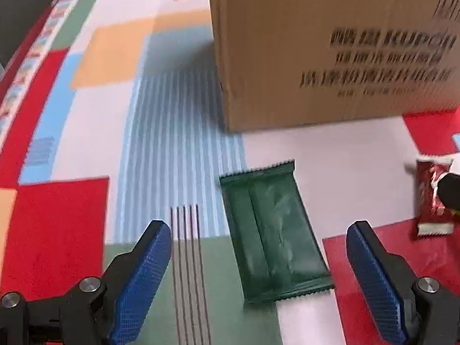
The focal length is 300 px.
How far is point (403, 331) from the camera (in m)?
0.062
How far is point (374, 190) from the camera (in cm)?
21.0
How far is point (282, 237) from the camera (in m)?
0.180
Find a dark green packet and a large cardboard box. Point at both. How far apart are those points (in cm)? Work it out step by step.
Dark green packet: at (280, 259), depth ≈ 17.2 cm
Large cardboard box: at (342, 12), depth ≈ 15.5 cm
Gap across the image ≈ 14.9 cm
Depth gap = 17.2 - 15.5 = 1.7 cm
Straight-line distance = √(gap across the image² + depth gap²) = √(14.9² + 1.7²) = 15.0 cm
